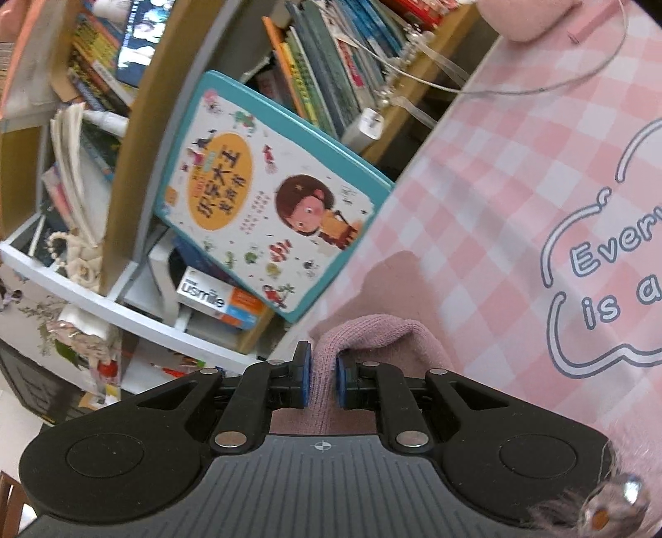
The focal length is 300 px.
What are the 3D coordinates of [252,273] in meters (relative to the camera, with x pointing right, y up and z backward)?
(-0.096, 0.003, -0.434)

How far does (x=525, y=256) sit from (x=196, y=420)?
17.3cm

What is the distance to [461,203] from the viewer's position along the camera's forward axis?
0.216m

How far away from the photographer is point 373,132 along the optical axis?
0.327 metres

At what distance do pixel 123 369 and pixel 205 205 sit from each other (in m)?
0.652

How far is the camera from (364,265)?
12.78 inches

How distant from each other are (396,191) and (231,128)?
210 millimetres

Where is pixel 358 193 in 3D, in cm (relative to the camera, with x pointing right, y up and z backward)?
(4.3, 9.0, -32.9)

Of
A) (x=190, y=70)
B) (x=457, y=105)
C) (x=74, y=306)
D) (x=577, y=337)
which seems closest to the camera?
(x=577, y=337)

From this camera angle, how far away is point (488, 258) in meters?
0.173

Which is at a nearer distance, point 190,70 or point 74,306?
point 190,70

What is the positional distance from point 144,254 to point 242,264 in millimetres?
310

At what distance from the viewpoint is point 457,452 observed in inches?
1.94

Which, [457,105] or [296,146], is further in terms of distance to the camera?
[296,146]

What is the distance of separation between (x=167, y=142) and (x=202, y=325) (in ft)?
1.128

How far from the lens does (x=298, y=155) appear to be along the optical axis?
330 mm

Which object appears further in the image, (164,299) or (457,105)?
(164,299)

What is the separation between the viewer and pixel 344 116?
1.223 ft

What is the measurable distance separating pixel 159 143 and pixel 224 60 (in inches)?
7.26

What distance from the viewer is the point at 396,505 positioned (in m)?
0.039

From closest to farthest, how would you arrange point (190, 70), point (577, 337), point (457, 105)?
point (577, 337), point (457, 105), point (190, 70)

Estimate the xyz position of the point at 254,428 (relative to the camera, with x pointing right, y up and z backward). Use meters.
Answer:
(-0.014, -0.033, -0.061)

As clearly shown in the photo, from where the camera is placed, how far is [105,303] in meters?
0.464
